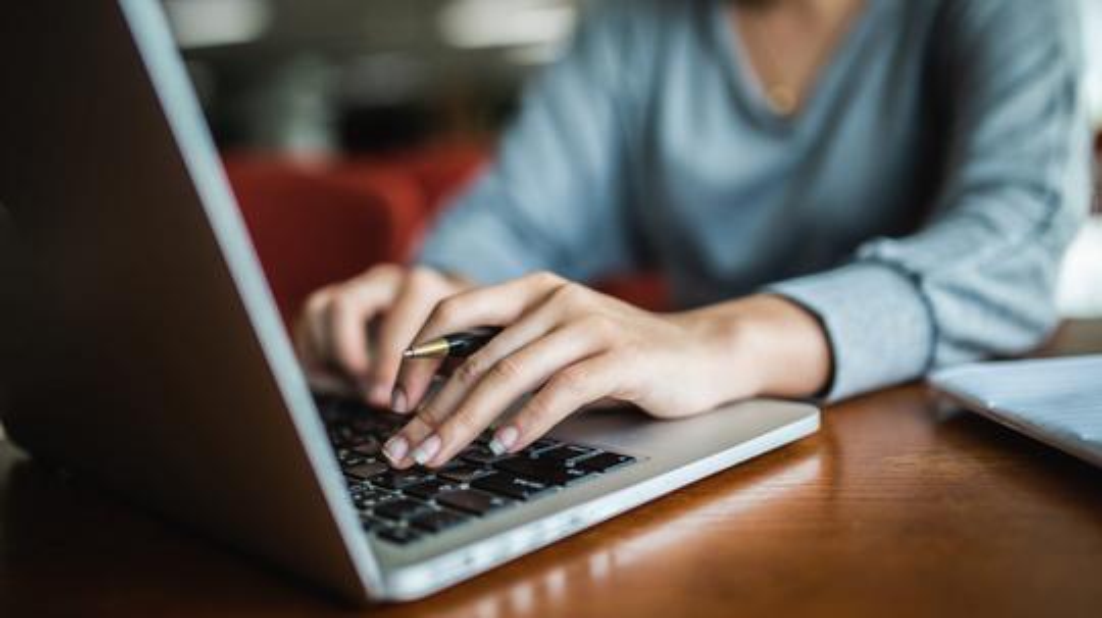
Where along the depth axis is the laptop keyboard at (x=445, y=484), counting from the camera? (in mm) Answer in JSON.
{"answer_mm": 590}

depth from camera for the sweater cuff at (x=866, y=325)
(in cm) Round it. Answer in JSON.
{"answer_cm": 76}

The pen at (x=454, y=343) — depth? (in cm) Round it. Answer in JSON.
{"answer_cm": 66}

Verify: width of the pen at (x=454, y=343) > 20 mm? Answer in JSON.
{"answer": false}

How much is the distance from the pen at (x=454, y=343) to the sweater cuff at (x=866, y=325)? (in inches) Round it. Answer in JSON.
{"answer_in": 8}

